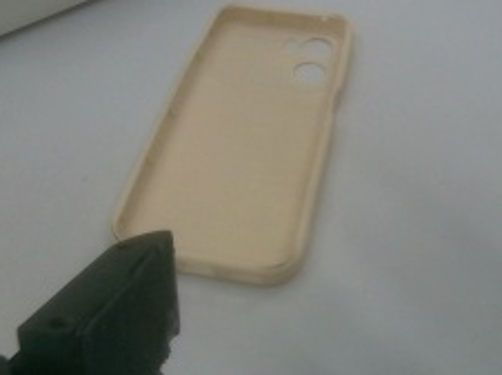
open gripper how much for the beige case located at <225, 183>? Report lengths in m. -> 0.086 m
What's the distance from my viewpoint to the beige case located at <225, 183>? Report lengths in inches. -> 8.7 in
